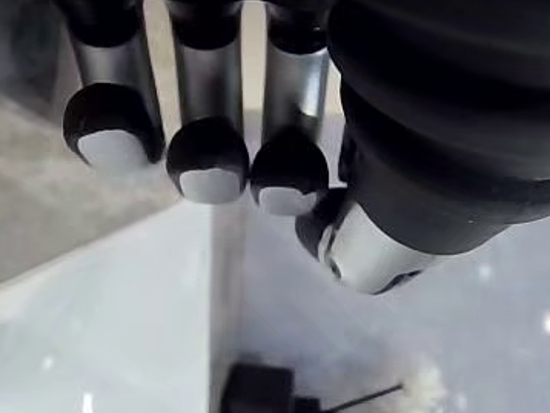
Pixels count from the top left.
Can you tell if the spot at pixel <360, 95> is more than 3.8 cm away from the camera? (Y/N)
Y
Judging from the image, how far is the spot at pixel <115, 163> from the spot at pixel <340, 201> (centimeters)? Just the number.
5.5
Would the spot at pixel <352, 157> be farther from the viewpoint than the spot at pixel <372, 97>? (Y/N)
Y
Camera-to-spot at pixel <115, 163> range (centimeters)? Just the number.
10.7
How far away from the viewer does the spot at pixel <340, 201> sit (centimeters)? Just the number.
11.7
